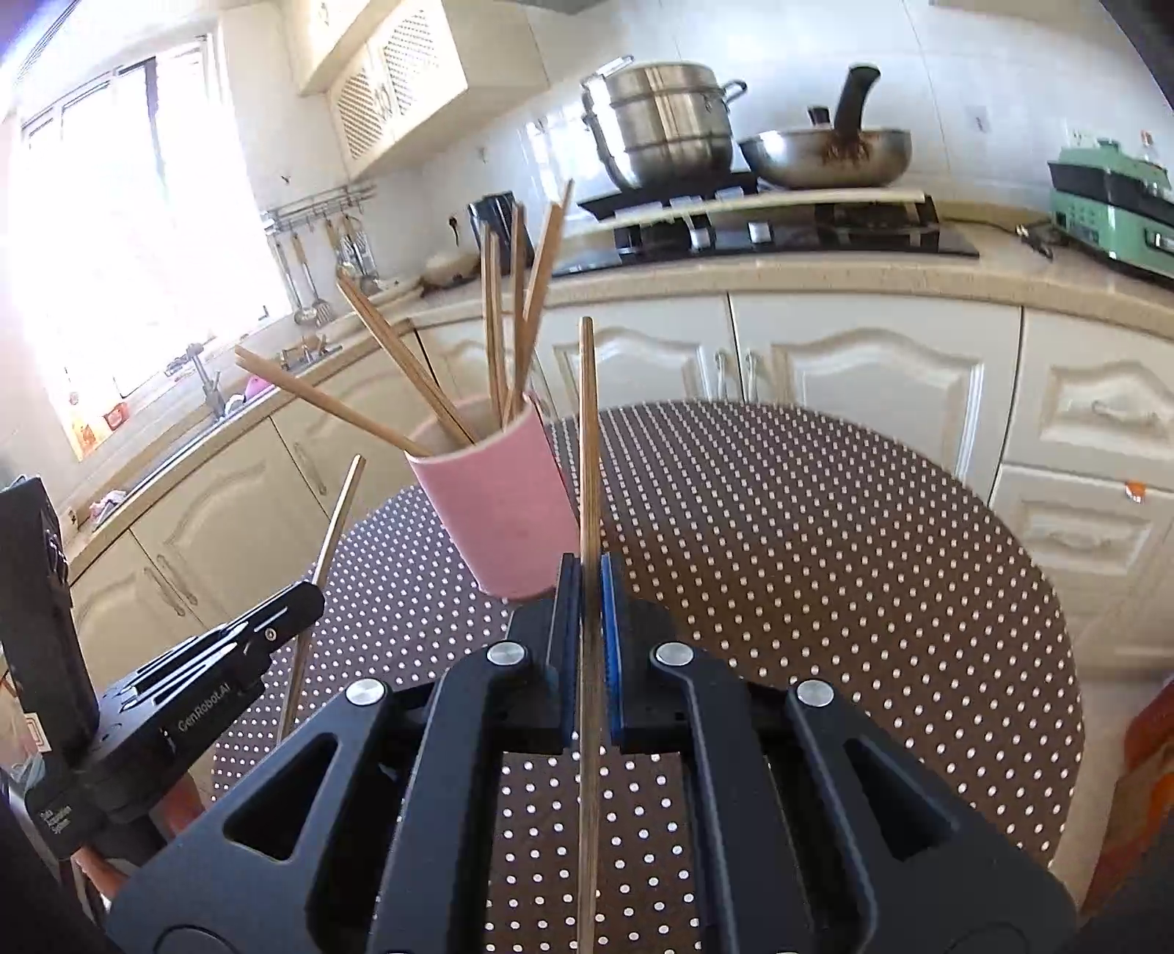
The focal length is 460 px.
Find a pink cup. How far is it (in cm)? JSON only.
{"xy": [499, 498], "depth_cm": 24.3}
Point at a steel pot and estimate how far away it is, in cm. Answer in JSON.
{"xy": [658, 120], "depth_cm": 64.5}
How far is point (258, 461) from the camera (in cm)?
79.7
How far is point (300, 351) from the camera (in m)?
1.22
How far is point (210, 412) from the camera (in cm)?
104.1
